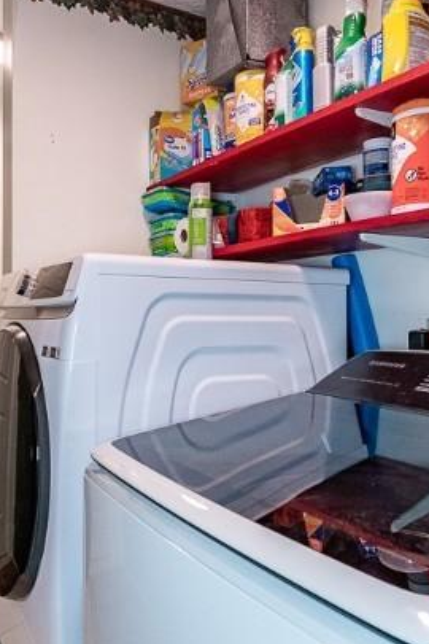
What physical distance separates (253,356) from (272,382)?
0.09 metres

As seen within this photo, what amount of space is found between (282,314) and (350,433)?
430 millimetres

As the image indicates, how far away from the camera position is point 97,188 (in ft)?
6.45

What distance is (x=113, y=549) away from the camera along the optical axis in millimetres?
904

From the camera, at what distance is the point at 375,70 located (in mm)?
1243

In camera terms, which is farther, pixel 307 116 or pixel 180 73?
pixel 180 73

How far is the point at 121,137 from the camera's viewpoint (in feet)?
6.60

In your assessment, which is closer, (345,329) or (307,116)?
(307,116)

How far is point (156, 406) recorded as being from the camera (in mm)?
1230

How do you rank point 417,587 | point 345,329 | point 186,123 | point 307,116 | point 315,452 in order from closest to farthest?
point 417,587 → point 315,452 → point 307,116 → point 345,329 → point 186,123

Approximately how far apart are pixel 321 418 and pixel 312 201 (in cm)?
59

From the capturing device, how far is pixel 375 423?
3.76 ft

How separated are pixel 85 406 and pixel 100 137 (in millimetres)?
1188

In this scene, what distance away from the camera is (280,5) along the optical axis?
169cm

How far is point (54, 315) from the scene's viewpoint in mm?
1181

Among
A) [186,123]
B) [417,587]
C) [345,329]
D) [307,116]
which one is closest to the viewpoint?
[417,587]

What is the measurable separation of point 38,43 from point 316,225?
1.14 metres

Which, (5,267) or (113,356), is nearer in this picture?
(113,356)

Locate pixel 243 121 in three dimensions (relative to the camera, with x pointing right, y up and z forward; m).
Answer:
(0.08, 0.58, 1.64)

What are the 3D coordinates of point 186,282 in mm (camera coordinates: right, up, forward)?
(-65, 91, 1267)

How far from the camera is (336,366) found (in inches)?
62.9

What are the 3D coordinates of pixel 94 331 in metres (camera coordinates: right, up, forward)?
(-0.24, -0.02, 1.12)

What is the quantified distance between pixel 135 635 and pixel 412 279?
1095 millimetres
